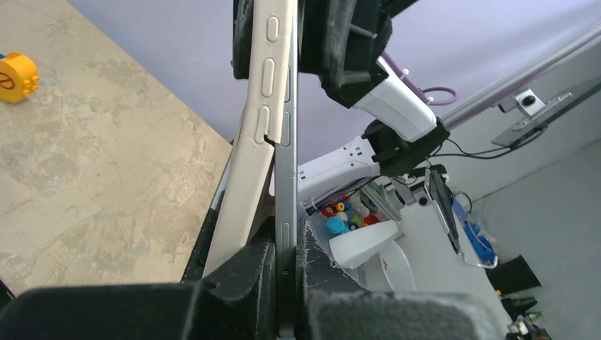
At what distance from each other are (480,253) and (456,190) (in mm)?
691

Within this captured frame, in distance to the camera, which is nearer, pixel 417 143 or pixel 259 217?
pixel 259 217

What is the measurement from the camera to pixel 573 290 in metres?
2.09

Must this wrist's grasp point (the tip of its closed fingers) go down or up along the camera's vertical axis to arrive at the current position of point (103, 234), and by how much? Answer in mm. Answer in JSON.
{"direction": "down", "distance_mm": 64}

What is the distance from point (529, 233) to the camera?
2.52m

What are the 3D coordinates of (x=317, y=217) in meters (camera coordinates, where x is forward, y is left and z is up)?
(0.943, -0.037, -0.140)

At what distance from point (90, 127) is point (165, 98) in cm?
21.6

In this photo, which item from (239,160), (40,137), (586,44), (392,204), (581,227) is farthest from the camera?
(581,227)

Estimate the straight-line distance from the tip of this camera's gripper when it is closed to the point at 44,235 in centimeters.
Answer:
39.2

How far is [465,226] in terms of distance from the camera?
8.964 feet

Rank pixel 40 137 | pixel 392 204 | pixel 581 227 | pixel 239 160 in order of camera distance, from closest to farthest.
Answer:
1. pixel 239 160
2. pixel 40 137
3. pixel 392 204
4. pixel 581 227

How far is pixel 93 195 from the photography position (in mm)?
447

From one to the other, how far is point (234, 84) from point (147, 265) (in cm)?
45.5

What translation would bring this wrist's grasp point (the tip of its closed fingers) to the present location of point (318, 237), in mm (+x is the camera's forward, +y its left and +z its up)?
(742, -47, -165)

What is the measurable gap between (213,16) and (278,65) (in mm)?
651

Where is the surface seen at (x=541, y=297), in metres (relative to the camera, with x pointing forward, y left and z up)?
(2.180, -1.714, -0.902)

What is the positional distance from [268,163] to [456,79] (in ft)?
2.45

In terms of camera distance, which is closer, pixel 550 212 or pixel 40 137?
pixel 40 137

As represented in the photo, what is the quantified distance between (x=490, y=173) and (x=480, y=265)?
0.94m

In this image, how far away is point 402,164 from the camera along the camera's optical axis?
0.52m

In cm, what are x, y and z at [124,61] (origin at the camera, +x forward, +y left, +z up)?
(64.8, 38.9, 23.8)

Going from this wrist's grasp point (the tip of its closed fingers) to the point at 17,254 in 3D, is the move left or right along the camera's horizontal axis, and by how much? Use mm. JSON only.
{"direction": "left", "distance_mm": 320}

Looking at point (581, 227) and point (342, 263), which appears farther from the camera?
point (581, 227)

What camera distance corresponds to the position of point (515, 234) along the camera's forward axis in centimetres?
258.4

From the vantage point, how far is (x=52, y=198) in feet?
1.32

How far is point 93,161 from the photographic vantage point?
0.47 m

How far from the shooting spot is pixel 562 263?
223.1 cm
